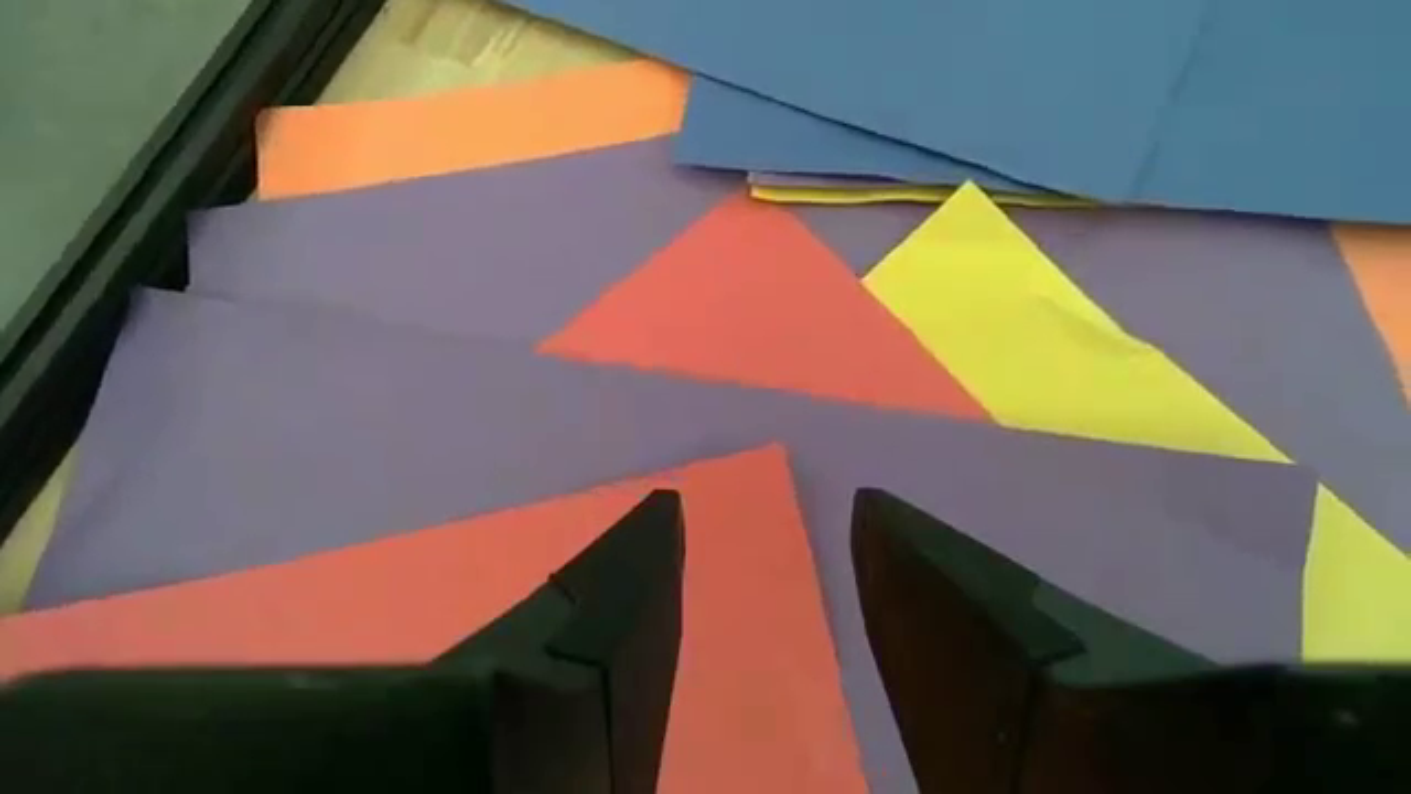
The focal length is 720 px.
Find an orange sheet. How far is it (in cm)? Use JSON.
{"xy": [336, 146], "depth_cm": 22.4}
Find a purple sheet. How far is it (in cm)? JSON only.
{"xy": [311, 428], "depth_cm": 19.7}
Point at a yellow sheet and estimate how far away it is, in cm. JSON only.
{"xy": [1065, 376], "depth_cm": 17.6}
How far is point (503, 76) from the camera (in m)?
0.225
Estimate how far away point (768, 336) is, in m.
0.190
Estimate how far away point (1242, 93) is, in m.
0.190
